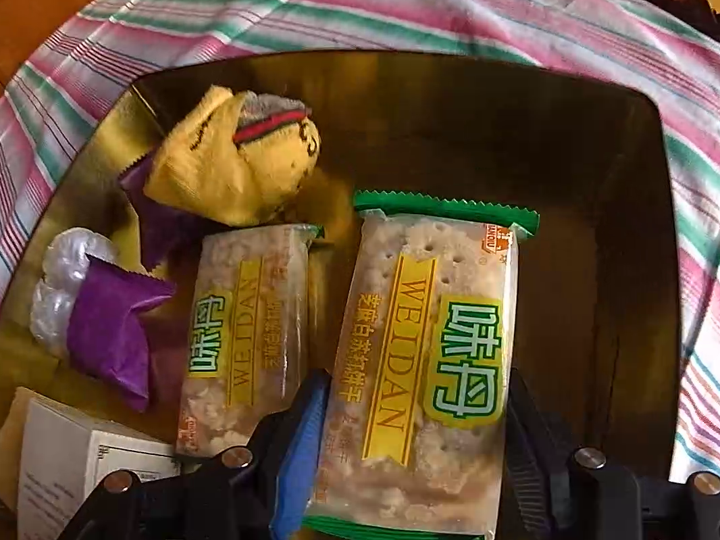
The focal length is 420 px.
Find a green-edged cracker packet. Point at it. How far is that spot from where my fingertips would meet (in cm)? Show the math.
Where the fingertips would meet: pixel (415, 381), depth ≈ 12.9 cm
Green-edged cracker packet: pixel (411, 455), depth ≈ 9.7 cm
Forward = object depth - fingertip depth = 9.7 - 12.9 = -3.2 cm
Right of the fingertips ≈ -0.1 cm
Down from the fingertips ≈ 1.1 cm
Straight-line distance = √(forward² + right² + down²) = √((-3.2)² + (-0.1)² + 1.1²) = 3.4 cm
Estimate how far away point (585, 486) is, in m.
0.070
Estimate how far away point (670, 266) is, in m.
0.106
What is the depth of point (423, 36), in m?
0.237
